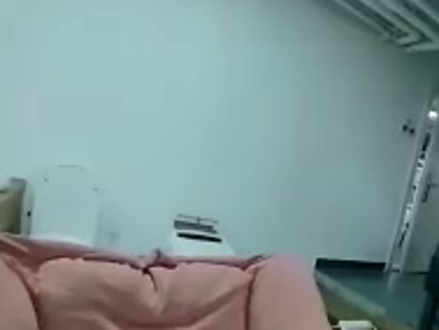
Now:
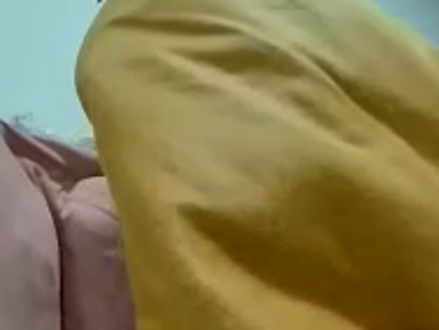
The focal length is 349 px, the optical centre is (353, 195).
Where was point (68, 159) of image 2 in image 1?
[32, 248]
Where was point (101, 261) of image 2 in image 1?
[70, 321]
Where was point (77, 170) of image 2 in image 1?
[40, 256]
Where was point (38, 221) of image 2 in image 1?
[19, 300]
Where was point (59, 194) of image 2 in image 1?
[30, 276]
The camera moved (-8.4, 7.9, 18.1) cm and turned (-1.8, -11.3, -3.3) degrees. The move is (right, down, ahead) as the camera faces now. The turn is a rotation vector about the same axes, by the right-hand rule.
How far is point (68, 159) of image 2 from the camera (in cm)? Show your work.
In image 1: (32, 248)
Lens distortion: too large to triangulate
Depth: about 30.8 cm
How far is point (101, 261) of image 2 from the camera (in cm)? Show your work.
In image 1: (70, 321)
Lens distortion: too large to triangulate
Depth: about 29.2 cm
